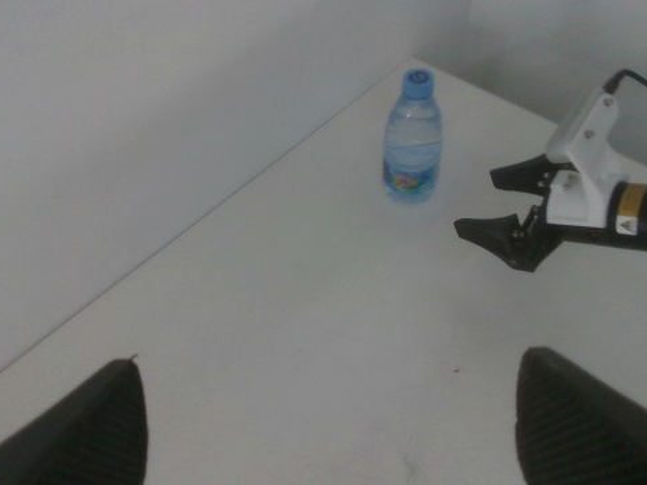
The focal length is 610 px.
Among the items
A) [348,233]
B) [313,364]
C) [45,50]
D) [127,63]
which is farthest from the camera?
[348,233]

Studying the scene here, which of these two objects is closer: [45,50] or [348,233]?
[45,50]

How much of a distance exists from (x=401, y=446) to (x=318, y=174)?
361 millimetres

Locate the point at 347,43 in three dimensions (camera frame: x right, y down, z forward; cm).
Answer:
(3.0, -25.2, 77.4)

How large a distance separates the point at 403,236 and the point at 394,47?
0.308 metres

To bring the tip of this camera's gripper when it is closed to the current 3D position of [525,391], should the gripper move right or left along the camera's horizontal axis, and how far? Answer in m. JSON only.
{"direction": "right", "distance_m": 0.037}

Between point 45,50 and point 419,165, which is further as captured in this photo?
point 419,165

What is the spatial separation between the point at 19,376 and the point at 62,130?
28.5 cm

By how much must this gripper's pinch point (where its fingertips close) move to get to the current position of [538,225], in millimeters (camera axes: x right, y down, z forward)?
(186, -46, 419)

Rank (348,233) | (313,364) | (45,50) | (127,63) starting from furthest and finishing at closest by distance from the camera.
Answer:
1. (348,233)
2. (313,364)
3. (127,63)
4. (45,50)

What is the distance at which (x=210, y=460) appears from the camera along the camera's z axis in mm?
575

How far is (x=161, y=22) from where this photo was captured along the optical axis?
0.546 meters

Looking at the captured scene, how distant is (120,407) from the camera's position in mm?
103

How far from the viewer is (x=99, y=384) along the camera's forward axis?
10.2 centimetres

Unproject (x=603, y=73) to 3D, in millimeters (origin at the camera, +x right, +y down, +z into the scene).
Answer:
(391, -237, 867)

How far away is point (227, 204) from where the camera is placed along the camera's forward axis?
773 millimetres

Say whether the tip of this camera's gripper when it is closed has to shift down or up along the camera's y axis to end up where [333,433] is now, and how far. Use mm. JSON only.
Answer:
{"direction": "down", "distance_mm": 150}

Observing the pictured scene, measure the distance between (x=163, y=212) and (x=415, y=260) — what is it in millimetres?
292

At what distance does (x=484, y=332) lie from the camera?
2.045ft

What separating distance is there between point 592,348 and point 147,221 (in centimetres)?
48.5

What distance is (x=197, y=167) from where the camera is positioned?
0.698 meters

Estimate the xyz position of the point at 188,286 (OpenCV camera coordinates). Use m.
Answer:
(-0.157, 0.051, 0.705)

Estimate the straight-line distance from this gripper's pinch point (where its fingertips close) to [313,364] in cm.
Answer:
51.4

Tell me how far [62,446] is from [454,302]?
592mm

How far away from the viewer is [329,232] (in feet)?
2.380

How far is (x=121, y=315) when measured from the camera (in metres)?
0.688

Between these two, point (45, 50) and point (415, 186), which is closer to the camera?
point (45, 50)
